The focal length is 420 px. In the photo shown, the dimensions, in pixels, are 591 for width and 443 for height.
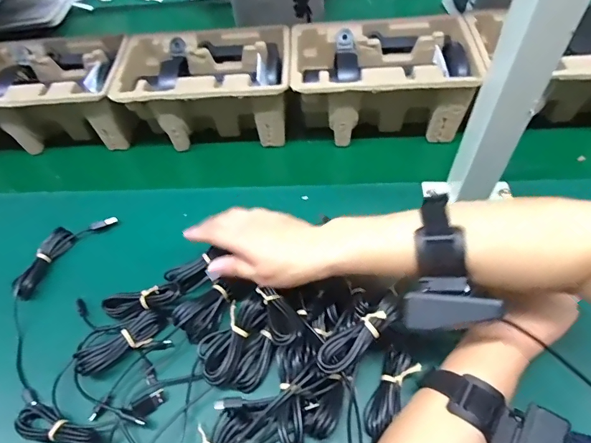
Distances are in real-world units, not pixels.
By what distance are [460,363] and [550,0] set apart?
298 millimetres

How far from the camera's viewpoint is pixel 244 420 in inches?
14.43

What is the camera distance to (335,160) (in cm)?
60.2

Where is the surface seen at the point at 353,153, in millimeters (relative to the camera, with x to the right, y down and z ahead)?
(83, -97, 598)

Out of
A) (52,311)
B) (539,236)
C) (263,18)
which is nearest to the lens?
(539,236)

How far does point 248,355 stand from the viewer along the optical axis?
1.307ft

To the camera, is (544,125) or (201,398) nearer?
(201,398)

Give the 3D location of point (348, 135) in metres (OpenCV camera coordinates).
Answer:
(0.070, -0.116, 0.566)

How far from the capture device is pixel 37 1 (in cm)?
85.3

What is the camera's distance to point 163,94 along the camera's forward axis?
0.508 meters

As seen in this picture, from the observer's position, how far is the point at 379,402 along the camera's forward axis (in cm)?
37.6

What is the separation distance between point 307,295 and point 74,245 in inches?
11.54

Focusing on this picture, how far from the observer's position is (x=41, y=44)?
585 millimetres

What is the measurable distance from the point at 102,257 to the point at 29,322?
0.333 ft

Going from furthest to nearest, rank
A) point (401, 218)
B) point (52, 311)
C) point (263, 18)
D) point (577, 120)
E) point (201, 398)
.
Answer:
point (263, 18), point (577, 120), point (52, 311), point (201, 398), point (401, 218)

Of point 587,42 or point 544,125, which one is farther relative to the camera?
point 544,125

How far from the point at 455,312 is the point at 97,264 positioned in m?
0.396

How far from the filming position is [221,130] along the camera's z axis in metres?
0.598

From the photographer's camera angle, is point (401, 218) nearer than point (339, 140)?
Yes

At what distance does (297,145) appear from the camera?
1.952 feet

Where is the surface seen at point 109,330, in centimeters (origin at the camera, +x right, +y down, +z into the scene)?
(-19.5, 11.4, 42.7)

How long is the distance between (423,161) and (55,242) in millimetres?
485

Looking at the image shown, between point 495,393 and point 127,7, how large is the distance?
0.916 meters
